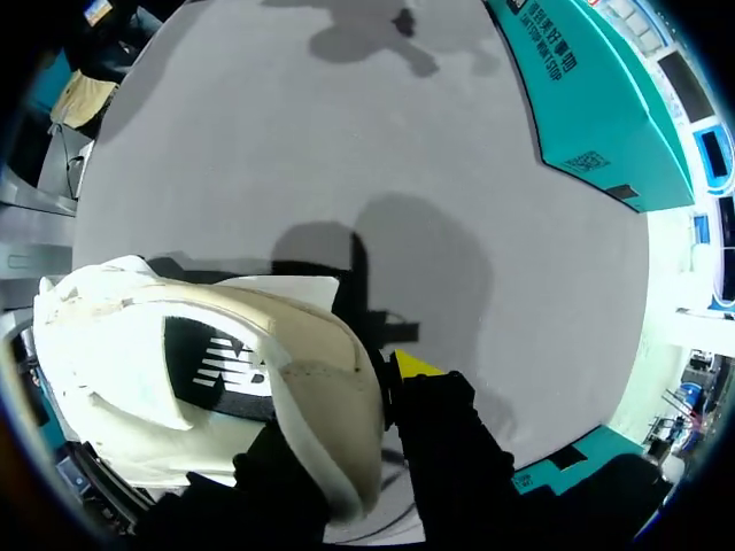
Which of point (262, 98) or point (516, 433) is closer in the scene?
point (262, 98)

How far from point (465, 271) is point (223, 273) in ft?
0.64

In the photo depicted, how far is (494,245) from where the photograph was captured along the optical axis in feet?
0.62

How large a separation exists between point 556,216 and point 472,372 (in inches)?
6.99

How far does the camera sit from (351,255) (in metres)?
0.18

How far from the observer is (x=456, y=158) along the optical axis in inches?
7.30

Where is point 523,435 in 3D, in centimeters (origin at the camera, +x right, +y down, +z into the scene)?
(18.4, 21.0, 20.0)

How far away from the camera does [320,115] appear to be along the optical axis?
17.5 cm

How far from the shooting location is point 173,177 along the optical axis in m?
0.16

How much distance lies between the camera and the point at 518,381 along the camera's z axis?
0.20 m

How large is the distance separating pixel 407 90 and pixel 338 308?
20.1 centimetres

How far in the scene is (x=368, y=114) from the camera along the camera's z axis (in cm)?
17.9

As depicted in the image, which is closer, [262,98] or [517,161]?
[262,98]

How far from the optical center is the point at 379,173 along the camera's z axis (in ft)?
0.59

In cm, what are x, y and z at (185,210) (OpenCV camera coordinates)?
(-16.5, -4.7, 16.4)

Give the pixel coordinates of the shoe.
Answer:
(231, 346)

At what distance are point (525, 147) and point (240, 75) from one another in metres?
0.30
